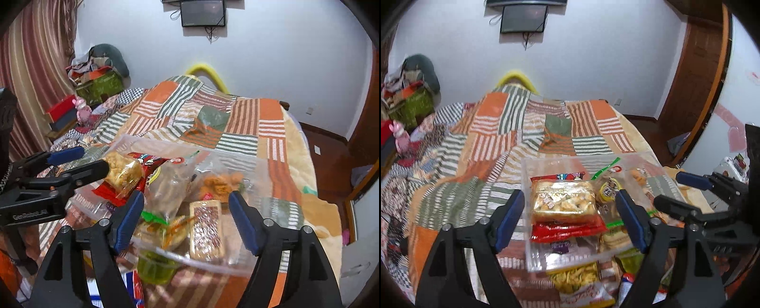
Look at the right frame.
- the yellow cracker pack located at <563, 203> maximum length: 7.4 cm
